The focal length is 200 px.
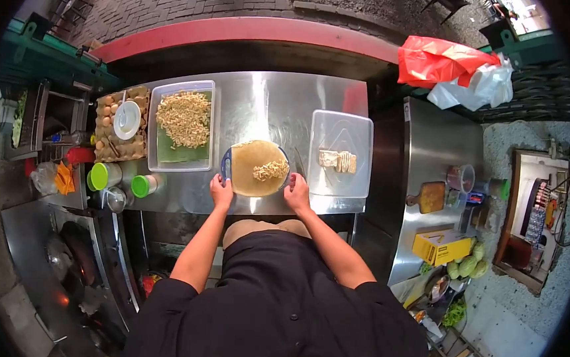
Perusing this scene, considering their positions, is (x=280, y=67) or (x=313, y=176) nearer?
(x=313, y=176)

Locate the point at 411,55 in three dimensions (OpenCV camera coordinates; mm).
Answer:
(436, -421, 499)

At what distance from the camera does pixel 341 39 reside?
760 millimetres

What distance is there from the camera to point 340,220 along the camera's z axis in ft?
5.48

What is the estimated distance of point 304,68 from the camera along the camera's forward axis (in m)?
0.96

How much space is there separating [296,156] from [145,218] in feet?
5.09

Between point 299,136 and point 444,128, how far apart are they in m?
0.96

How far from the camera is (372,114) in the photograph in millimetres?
1169

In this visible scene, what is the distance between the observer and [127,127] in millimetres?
612

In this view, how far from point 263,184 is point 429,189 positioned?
0.81 m

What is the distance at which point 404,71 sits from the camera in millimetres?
529

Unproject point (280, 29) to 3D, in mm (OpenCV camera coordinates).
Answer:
(-13, -673, 740)

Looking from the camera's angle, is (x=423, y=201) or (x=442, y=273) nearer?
(x=423, y=201)

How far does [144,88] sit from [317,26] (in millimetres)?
814

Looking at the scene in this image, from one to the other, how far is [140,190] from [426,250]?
1.30 meters

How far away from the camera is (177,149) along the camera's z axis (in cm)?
75.2

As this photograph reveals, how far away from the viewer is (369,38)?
31.39 inches

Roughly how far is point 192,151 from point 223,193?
0.25 metres

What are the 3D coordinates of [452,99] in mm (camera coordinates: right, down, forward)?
(617, -291, 514)

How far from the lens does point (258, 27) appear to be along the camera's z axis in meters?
0.72
